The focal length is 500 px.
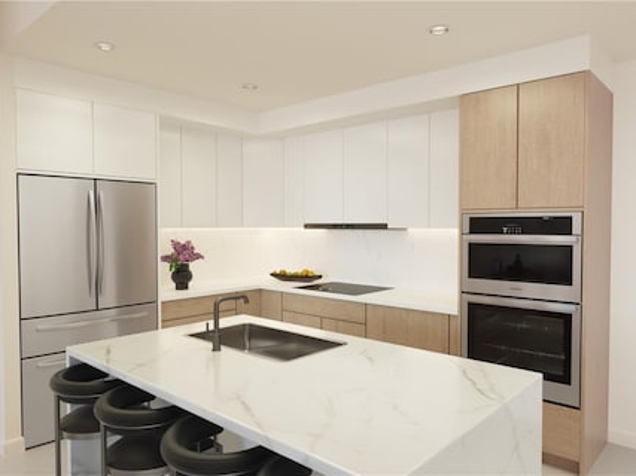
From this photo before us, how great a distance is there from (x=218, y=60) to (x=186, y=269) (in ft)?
6.07

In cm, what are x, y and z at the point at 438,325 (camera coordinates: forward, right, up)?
(345, 85, -61)

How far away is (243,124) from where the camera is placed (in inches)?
183

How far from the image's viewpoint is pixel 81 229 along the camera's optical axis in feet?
11.4

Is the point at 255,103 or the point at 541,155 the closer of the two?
the point at 541,155

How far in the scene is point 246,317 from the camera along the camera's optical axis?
119 inches

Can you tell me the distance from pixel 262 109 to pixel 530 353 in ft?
10.2

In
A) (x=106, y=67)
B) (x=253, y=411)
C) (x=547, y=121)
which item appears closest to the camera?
(x=253, y=411)

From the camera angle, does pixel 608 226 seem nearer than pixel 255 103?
Yes

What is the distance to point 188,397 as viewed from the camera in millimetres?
1669

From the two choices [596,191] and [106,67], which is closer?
[596,191]

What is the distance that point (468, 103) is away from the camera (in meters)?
3.24

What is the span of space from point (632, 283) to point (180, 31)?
3.17m

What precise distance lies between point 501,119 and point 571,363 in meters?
1.53

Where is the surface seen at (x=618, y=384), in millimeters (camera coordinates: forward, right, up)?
(3199, 1992, -971)

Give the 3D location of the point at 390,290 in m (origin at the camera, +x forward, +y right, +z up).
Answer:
(4.25, 0.63, -0.45)

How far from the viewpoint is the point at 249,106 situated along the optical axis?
4.52 metres

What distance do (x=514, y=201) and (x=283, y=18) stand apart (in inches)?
67.5

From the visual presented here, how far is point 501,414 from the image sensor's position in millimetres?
1545

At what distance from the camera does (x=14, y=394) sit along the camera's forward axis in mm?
3265

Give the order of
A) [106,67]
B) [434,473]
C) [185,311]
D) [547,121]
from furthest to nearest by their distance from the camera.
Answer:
[185,311] → [106,67] → [547,121] → [434,473]

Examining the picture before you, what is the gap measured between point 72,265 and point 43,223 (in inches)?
12.9

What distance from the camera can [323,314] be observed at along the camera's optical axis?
13.7 ft
